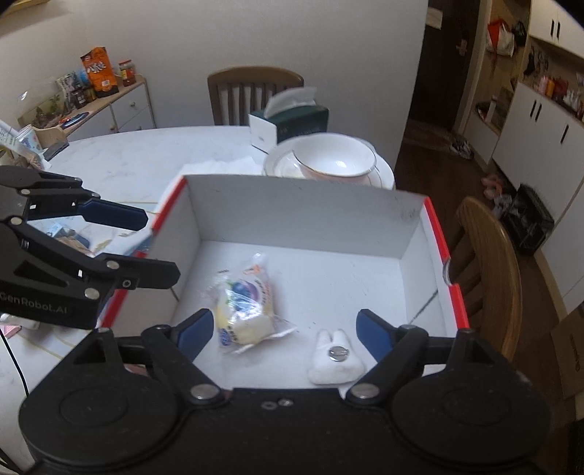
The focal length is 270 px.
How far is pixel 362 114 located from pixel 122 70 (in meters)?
1.19

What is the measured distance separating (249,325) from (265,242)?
13.5 centimetres

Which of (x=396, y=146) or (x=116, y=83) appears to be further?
(x=396, y=146)

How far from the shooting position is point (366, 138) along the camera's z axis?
3.986 feet

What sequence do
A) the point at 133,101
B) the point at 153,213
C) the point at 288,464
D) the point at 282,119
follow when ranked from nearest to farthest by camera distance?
the point at 288,464 < the point at 153,213 < the point at 282,119 < the point at 133,101

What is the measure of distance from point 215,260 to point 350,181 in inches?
7.86

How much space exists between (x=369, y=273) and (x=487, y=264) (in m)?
0.23

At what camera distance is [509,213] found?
4.927ft

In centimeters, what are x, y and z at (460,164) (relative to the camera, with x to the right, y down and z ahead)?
(159.3, -77.9, 203.2)

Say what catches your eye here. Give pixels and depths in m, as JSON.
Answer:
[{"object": "box", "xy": [412, 223], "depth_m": 0.296}]

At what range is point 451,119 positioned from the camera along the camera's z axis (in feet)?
7.70

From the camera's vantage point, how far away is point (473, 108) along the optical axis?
201.8cm

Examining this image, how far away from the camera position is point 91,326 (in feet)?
0.30

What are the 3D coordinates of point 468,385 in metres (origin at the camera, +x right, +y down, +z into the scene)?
(0.046, 0.034, 0.050)

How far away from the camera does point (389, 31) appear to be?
31.28 inches

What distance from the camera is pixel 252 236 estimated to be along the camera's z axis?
1.140ft

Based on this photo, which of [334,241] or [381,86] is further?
[381,86]

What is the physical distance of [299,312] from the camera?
29.7 cm
